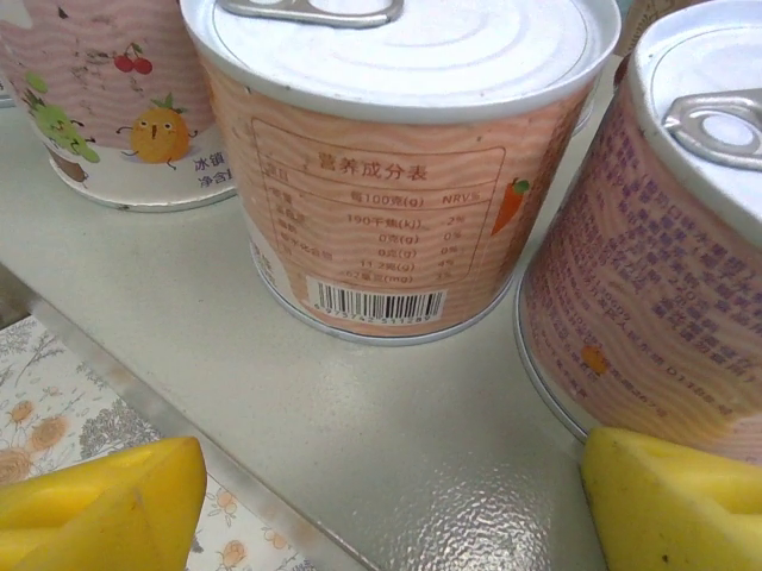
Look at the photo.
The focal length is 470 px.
does the pink-labelled can at x=398, y=145 fall within 30mm of gripper tips
(yes/no)
Answer:
no
